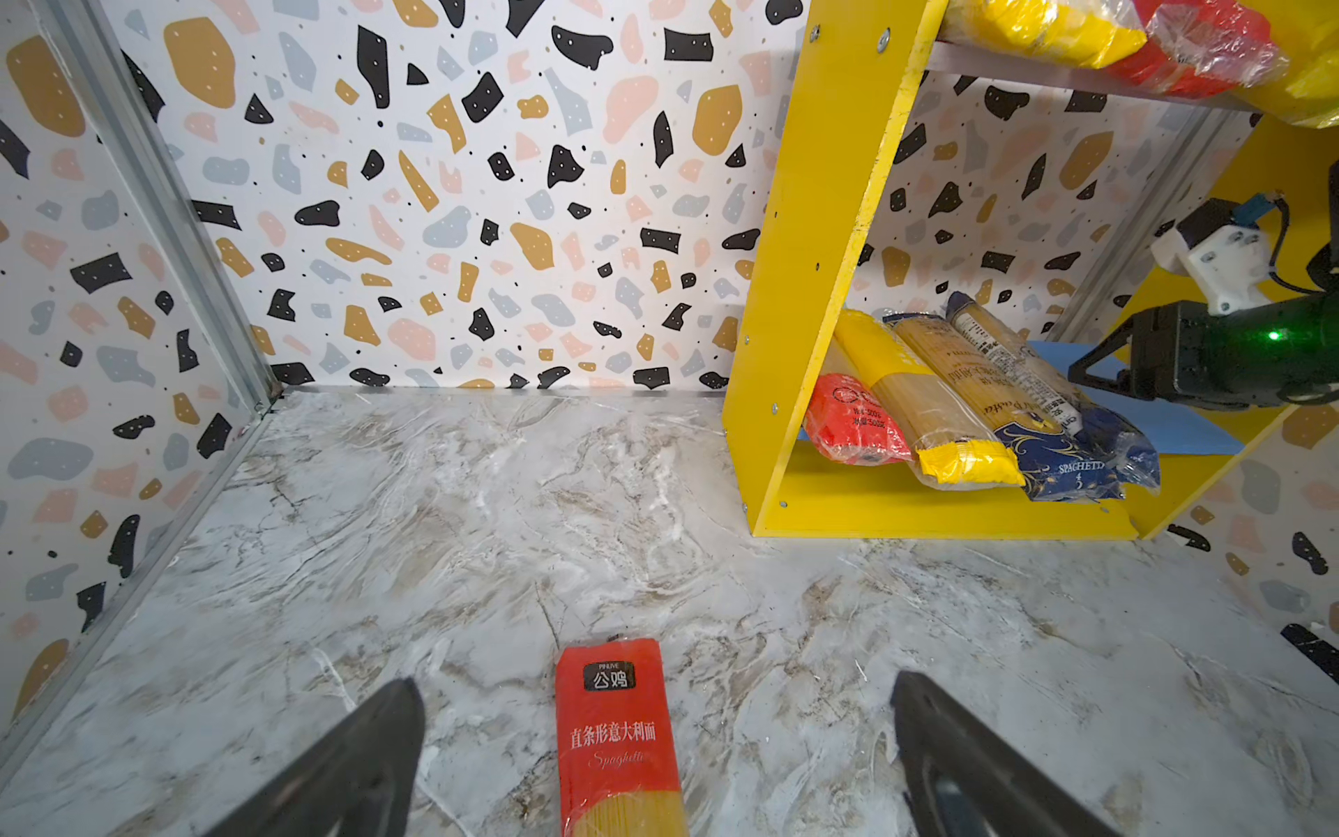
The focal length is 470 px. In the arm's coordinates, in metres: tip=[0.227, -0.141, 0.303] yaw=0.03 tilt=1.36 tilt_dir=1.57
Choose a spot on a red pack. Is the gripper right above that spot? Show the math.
Red pack: at (615, 730)
Going straight down, the gripper lands: below the picture
Gap right in the picture: about 0.003 m
Gap up in the picture: about 0.099 m
Picture right, in the arm's axes = (cos(yaw), sin(yaw)) = (cos(0.03), sin(0.03)) = (1.000, 0.030)
Picture up, in the arm's axes = (-sin(yaw), cos(yaw)) = (-0.030, 1.000)
Move = gap right * picture right + gap up * picture up = 0.003 * (1.000, 0.030) + 0.099 * (-0.030, 1.000) = (0.000, 0.099) m
Target = tip + move = (0.227, -0.141) + (0.000, 0.099) = (0.227, -0.042) m
Length of the move = sqrt(0.000^2 + 0.099^2) = 0.099 m
Lined up (within 0.02 m)? 0.099 >= 0.02, so no
